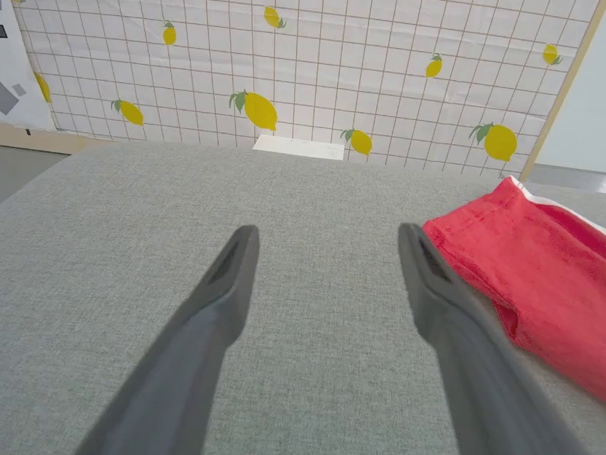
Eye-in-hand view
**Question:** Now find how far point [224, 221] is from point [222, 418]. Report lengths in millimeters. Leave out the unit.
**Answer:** 150

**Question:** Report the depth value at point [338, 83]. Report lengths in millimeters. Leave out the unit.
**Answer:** 803

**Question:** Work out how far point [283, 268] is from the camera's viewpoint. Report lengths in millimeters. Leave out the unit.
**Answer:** 248

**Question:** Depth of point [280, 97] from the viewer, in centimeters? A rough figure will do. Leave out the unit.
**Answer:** 84

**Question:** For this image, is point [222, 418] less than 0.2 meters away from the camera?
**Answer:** yes

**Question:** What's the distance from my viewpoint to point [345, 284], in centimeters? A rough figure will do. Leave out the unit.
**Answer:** 24

